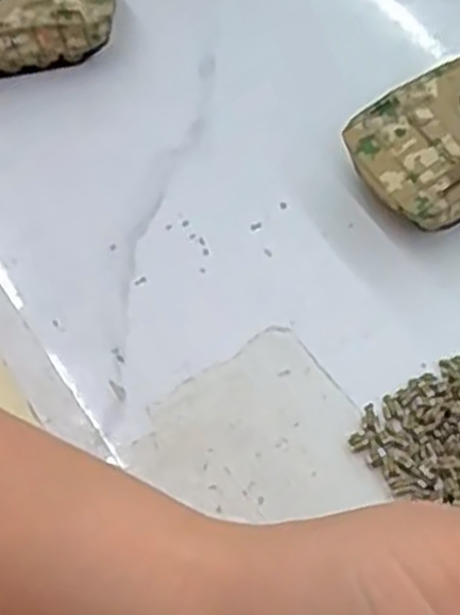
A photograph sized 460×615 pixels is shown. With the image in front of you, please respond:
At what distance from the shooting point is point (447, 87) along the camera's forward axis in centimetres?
30.8

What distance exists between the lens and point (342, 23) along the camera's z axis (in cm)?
36.9

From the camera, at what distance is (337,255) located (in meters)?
0.30

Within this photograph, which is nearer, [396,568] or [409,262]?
[396,568]

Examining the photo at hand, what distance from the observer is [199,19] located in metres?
0.38

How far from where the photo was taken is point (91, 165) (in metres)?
0.34

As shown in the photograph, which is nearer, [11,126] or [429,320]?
[429,320]

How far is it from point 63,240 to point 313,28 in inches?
5.53

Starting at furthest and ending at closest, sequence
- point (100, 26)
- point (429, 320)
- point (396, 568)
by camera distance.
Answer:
point (100, 26) → point (429, 320) → point (396, 568)

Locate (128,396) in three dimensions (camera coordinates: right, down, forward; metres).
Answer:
(-0.033, 0.029, 0.281)

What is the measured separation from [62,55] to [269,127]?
0.283 ft

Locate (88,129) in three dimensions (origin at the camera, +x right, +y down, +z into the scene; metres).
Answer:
(-0.053, -0.067, 0.351)

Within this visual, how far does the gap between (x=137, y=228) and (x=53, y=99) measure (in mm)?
77

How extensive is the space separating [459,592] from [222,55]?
281 millimetres

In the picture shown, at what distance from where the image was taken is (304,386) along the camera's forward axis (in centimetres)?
27.6

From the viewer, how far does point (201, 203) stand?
0.32m

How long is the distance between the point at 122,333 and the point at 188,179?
0.228ft

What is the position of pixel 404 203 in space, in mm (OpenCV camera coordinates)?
(58, -33, 287)

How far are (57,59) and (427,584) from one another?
0.941 feet

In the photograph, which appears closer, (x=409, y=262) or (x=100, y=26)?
(x=409, y=262)

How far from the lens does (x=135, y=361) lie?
289 millimetres

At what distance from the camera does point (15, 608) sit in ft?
0.57

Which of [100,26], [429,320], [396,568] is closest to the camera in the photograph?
[396,568]
